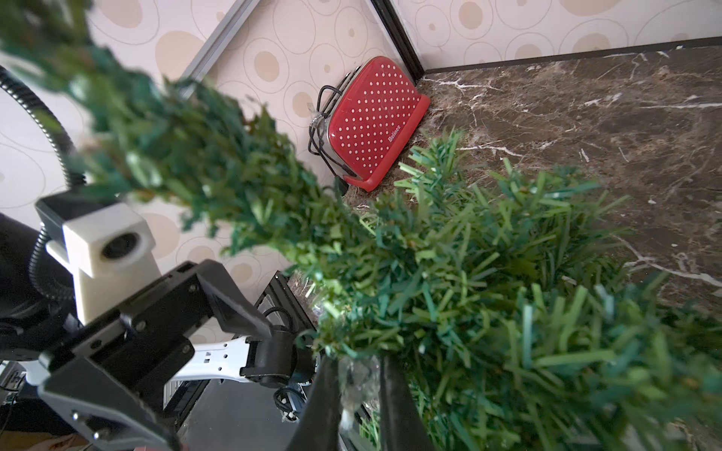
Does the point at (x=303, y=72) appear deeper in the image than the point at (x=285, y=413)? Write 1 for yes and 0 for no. 1
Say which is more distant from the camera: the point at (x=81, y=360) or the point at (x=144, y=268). the point at (x=144, y=268)
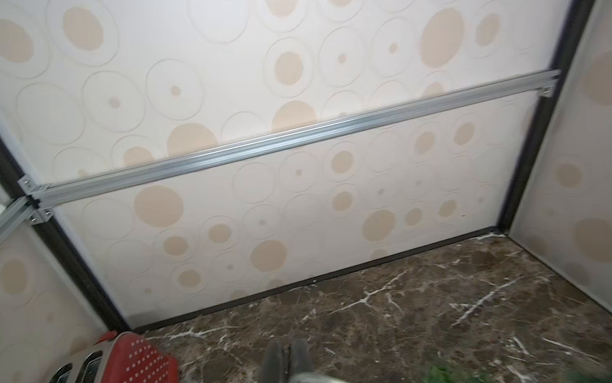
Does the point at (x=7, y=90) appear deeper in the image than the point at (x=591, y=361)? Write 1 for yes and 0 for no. 0
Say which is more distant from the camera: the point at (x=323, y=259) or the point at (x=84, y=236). the point at (x=323, y=259)
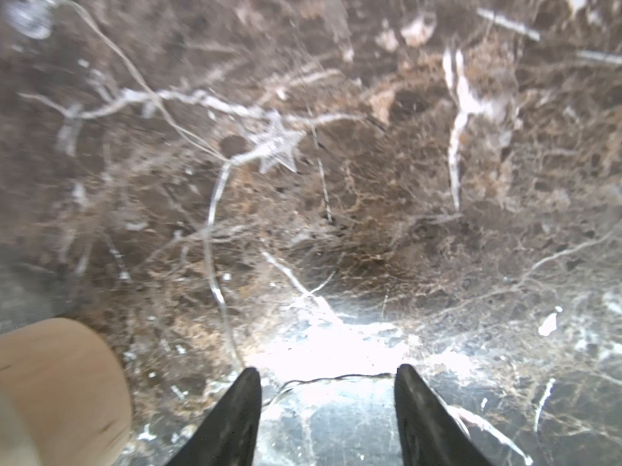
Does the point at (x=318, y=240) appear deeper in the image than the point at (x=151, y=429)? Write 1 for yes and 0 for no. 0
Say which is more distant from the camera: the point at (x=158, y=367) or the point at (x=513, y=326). the point at (x=158, y=367)
